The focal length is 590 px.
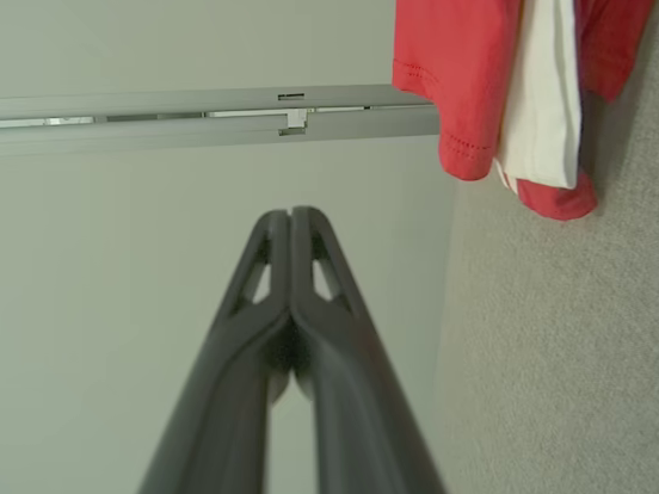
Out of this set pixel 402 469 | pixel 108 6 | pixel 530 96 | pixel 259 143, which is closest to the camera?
pixel 402 469

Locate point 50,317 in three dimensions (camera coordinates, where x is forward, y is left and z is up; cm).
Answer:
(82.3, 39.4, -10.2)

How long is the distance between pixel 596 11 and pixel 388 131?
57.7 cm

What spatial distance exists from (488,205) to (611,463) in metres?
0.133

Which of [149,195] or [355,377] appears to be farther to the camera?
[149,195]

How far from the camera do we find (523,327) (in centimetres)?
28.9

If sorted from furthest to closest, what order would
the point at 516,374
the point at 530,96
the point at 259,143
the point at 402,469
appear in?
the point at 259,143, the point at 516,374, the point at 530,96, the point at 402,469

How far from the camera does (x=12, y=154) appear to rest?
696 millimetres

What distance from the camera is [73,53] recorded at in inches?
25.86

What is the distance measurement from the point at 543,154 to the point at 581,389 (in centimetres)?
9.3

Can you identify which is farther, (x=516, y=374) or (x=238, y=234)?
(x=238, y=234)

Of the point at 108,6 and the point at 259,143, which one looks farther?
the point at 259,143

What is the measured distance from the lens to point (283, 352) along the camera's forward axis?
0.265ft

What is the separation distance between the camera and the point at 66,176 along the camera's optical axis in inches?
28.39

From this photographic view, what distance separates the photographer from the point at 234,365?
0.073m

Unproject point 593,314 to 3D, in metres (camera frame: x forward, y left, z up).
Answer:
(0.227, -0.096, -0.024)

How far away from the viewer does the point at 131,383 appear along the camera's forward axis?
35.54 inches

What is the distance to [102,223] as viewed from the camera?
0.763 metres

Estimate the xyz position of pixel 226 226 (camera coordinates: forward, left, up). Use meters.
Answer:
(0.800, 0.139, 0.029)

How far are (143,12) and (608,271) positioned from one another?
60.5 cm

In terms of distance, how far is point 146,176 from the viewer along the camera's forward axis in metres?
0.743

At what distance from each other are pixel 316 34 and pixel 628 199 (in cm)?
56.4

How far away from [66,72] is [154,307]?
0.349 m
